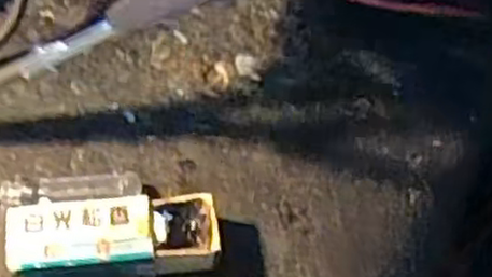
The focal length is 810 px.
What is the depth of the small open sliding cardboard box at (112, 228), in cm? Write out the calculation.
Edges: (4, 238), (219, 232)
Real size ≈ 7.1 cm
Size in pixels = √((219 − 4)² + (238 − 232)²) = 215 px
Depth = focal length × real size ÷ size in pixels = 810 × 7.1 ÷ 215 = 26.7 cm
